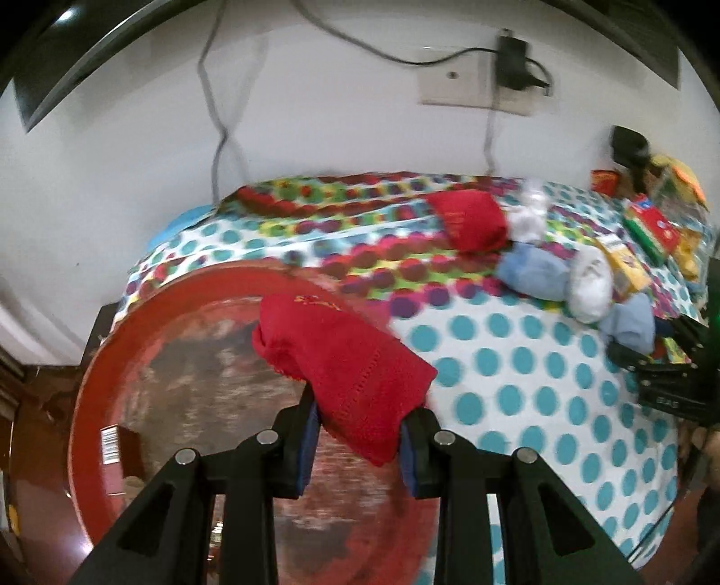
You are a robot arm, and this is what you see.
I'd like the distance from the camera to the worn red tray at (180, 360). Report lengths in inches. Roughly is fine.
approx. 9 in

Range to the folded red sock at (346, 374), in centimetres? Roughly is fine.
approx. 10 cm

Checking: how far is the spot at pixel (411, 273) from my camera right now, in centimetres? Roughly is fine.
approx. 26 cm

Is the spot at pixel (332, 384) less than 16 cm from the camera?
yes

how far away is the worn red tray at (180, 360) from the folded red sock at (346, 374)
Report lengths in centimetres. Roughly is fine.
approx. 20 cm

